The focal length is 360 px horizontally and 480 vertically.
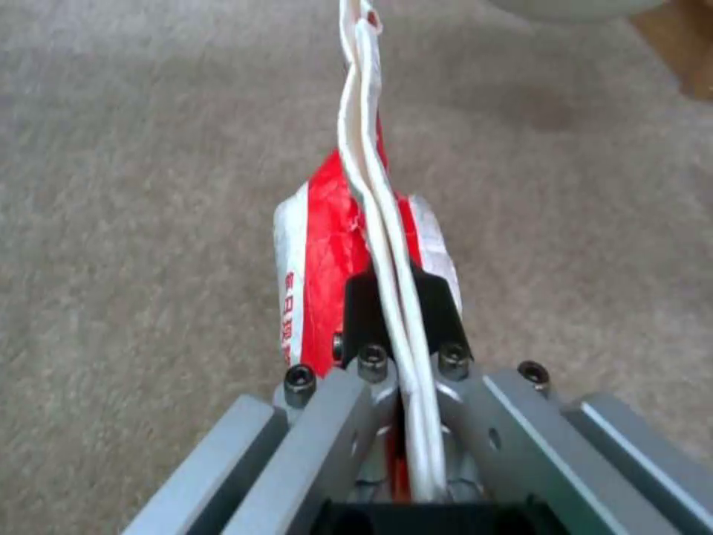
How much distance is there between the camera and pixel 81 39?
0.306 metres

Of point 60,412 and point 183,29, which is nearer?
point 60,412

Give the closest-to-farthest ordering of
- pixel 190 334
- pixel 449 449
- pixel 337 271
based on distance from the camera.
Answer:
pixel 449 449
pixel 337 271
pixel 190 334

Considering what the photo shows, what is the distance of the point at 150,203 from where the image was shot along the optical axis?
0.236m

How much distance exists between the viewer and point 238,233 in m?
0.234

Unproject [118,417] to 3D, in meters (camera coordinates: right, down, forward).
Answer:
(-0.115, 0.054, 0.174)

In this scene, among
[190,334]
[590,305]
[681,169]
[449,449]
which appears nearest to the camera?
[449,449]

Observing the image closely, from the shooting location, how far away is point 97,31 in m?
0.314

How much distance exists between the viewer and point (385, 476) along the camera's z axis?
9.1 centimetres

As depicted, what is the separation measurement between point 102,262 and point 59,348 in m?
0.043

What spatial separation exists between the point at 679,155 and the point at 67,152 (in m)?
0.506

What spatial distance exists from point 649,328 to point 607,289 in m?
0.029

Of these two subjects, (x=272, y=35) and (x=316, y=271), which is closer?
(x=316, y=271)

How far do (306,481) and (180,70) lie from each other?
1.045 feet

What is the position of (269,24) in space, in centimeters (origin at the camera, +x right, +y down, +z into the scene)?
(-8.6, -17.8, 35.3)

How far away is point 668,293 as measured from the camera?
255mm

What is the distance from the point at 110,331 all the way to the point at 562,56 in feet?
1.491

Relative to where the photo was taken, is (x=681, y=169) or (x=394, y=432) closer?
(x=394, y=432)

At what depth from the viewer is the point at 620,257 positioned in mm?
265

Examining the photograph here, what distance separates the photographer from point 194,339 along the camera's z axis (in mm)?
197

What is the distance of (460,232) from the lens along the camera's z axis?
0.257 metres

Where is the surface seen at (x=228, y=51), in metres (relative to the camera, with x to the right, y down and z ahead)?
(-0.116, -0.145, 0.324)

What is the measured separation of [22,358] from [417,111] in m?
0.293
